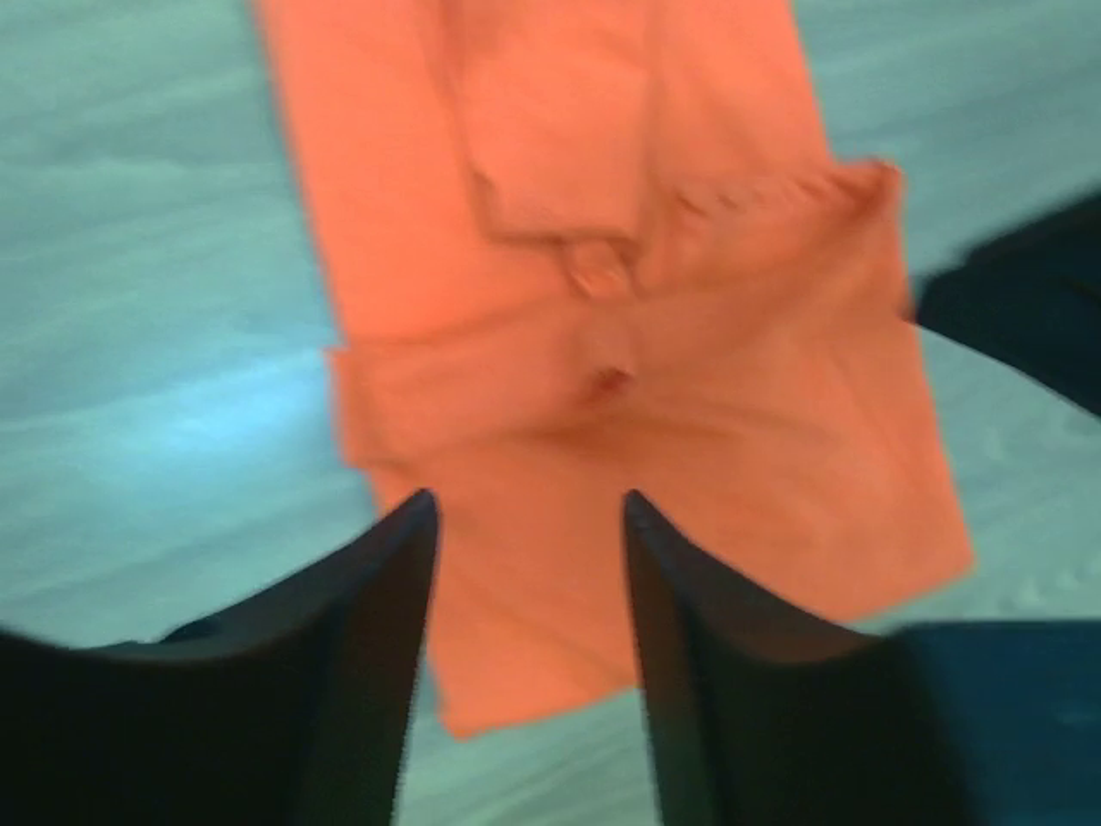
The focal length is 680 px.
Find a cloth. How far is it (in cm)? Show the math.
Location: (613, 276)
Opposite edges: (332, 374), (902, 266)
Apparent size = √((902 - 332)² + (374 - 266)²) = 580 px
Physical size ≈ 22.6 cm
Depth = focal length · physical size / apparent size = 680 · 22.6 / 580 = 26.5 cm
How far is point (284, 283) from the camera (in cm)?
23.9
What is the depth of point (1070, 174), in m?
0.292
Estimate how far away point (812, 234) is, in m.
0.266
